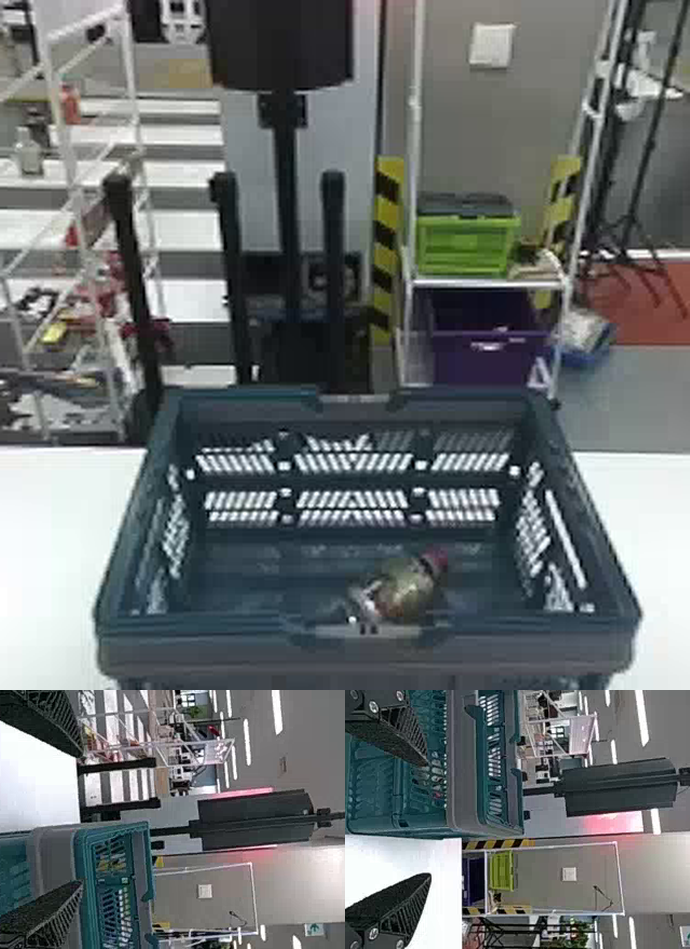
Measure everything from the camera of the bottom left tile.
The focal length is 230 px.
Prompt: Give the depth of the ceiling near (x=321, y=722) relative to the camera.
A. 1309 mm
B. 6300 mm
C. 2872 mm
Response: C.

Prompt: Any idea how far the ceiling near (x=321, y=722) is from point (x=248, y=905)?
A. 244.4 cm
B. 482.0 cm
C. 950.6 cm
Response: A.

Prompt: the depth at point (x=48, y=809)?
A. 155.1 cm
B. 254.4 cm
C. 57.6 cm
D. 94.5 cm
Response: C.

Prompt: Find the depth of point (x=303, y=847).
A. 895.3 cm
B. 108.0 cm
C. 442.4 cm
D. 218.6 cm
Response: D.

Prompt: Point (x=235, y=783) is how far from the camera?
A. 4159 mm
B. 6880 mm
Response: B.

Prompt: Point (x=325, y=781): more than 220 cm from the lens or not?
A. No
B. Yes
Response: B.

